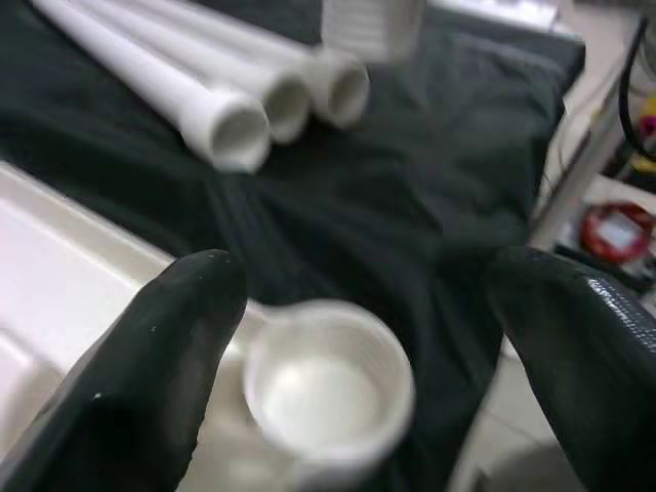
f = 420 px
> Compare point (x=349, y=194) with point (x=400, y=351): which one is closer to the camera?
Point (x=400, y=351).
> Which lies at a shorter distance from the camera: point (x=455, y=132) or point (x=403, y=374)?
Point (x=403, y=374).
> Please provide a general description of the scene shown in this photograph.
The photograph is a blurry view of a work surface draped in dark fabric, with three white tubes lying side by side and a white ribbed cylindrical object near them. A white piece with a round, cup-like opening is in the foreground, between two dark gripper fingers. Part of a tiled floor and some other items, including a red round object, are visible at the right.
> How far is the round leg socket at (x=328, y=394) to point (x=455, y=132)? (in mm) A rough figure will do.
About 245 mm.
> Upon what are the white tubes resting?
The white tubes are resting on a dark fabric covering.
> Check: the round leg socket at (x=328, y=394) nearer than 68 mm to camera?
Nope.
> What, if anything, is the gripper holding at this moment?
The gripper does not appear to be holding anything, as its fingers are spread apart.
